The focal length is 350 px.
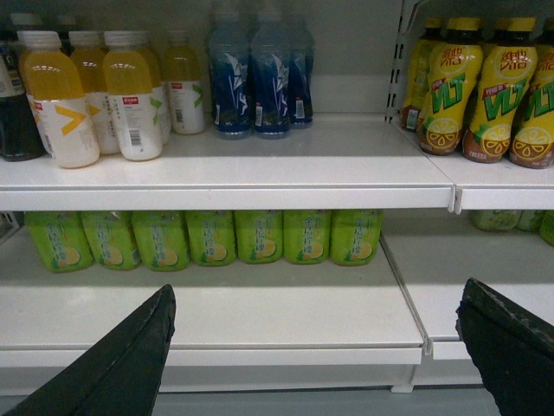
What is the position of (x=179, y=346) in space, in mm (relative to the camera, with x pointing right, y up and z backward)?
(-173, -224, -580)

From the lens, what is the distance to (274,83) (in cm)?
62.0

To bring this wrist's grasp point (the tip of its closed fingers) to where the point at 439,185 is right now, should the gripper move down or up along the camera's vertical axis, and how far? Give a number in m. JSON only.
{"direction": "up", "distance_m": 0.061}

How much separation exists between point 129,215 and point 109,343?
0.64 metres

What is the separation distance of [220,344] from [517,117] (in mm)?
604

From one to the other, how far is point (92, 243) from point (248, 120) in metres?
0.40

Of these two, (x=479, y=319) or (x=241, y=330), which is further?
(x=241, y=330)

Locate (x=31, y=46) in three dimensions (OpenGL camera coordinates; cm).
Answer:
(-33.1, 21.9, -45.8)

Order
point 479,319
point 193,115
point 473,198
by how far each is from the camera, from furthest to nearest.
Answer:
point 193,115 > point 473,198 > point 479,319

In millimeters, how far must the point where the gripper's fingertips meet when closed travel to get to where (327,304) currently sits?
578

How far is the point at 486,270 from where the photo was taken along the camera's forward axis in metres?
0.73

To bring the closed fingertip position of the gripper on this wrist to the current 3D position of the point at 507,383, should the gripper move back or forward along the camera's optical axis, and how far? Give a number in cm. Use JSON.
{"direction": "back", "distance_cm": 2.1}

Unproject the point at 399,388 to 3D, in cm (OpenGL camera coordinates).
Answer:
(22.9, -34.7, -67.9)

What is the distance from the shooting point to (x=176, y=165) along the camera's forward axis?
0.55 metres

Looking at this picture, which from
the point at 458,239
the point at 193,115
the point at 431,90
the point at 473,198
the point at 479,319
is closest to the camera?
the point at 479,319

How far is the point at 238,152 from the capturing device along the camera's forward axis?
599 mm

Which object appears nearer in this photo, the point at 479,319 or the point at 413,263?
the point at 479,319

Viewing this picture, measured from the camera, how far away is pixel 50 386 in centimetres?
6.5

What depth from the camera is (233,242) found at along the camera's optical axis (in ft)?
2.36

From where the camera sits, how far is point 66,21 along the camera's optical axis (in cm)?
62.9

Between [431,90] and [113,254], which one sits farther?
[113,254]

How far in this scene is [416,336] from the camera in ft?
1.95

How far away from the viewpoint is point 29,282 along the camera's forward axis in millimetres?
702

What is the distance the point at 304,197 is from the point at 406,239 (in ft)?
1.44

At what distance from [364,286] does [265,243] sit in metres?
0.22

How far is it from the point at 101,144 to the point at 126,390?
1.882ft

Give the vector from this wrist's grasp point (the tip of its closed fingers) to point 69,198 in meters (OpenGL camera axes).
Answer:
(-0.303, 0.041, -0.377)
